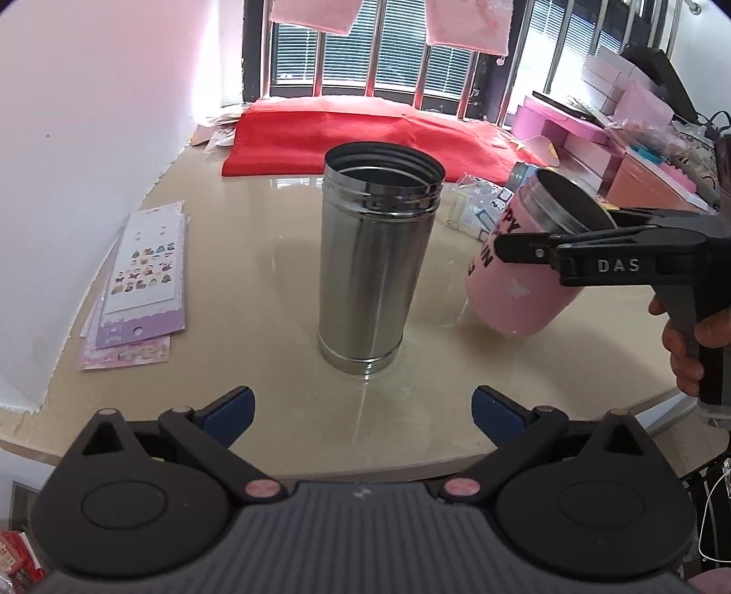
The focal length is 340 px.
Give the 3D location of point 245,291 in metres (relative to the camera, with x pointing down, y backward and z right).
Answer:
(-0.012, -0.294, -0.107)

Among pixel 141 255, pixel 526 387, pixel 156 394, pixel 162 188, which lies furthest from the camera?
pixel 162 188

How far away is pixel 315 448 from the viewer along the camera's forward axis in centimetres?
20.6

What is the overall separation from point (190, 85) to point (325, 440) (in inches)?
27.22

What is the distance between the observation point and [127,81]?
28.2 centimetres

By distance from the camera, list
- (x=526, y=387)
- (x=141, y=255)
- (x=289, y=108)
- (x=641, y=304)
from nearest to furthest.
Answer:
(x=526, y=387) < (x=141, y=255) < (x=641, y=304) < (x=289, y=108)

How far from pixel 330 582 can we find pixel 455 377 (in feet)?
0.762

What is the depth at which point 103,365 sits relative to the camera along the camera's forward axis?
0.216 metres

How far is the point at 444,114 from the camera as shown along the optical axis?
0.843 meters

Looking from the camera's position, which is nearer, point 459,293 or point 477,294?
point 477,294

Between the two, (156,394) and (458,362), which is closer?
(156,394)

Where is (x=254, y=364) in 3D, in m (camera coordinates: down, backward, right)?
(0.044, -0.244, -0.082)

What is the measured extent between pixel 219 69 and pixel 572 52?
101.2 cm

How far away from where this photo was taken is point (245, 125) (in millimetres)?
524

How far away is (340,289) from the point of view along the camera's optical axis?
19.9 cm

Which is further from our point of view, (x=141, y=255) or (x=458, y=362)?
(x=141, y=255)

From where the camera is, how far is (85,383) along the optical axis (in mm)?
204

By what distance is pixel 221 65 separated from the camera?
67.9 centimetres

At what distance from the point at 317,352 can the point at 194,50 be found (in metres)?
0.673

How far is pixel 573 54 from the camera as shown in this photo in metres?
0.668

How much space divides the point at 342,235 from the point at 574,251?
0.380 ft

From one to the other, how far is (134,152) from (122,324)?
0.266m

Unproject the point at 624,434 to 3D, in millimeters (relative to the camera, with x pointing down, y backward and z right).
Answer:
(36, -70, 73)
